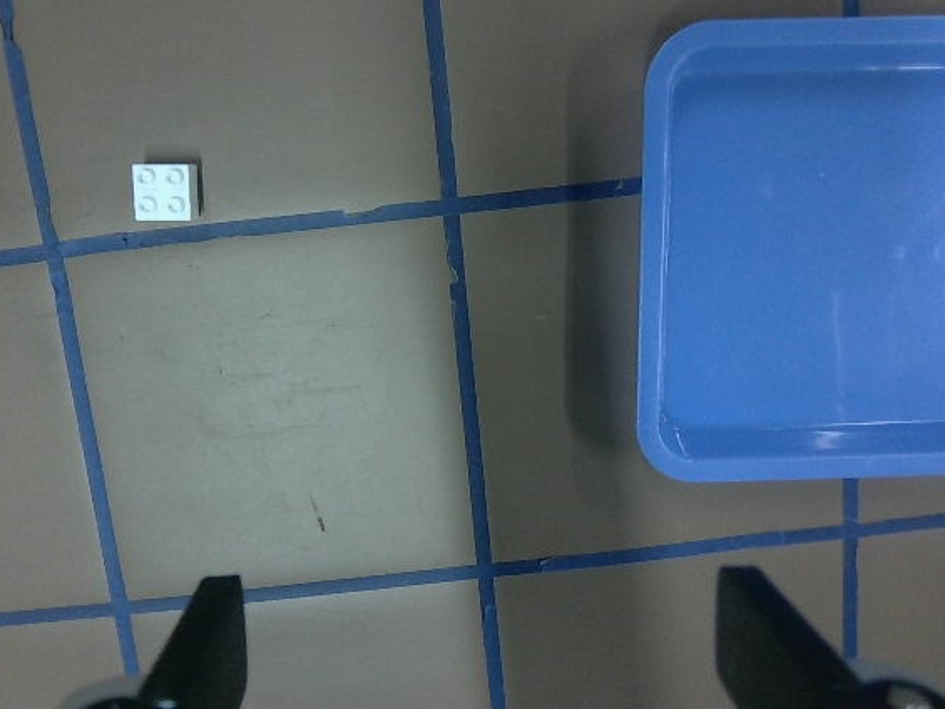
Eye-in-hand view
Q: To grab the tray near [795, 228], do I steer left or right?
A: right
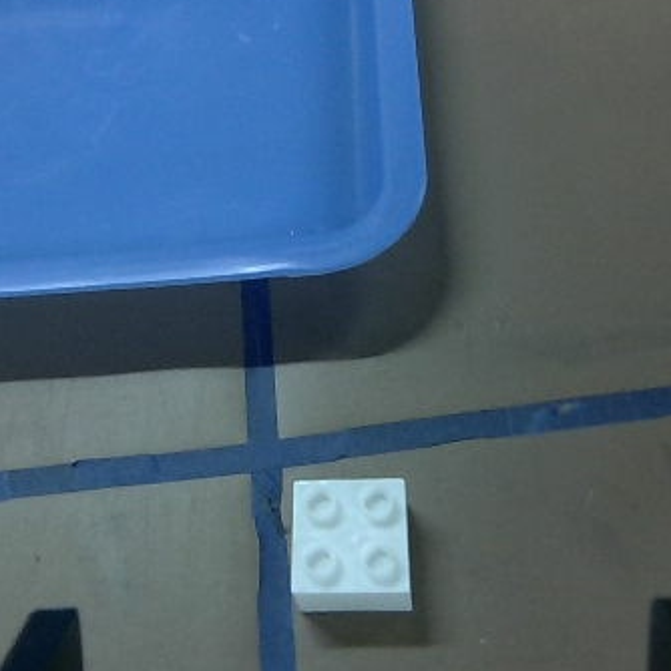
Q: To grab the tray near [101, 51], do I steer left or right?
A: left
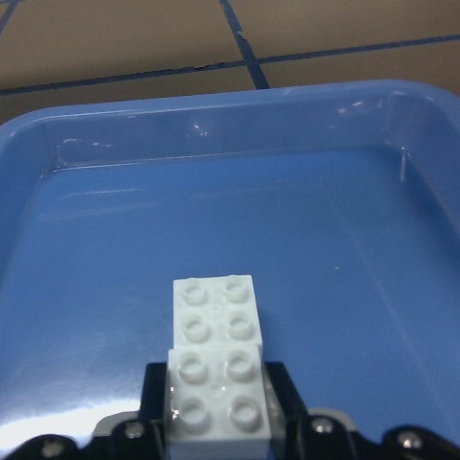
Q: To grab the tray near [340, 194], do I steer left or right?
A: right
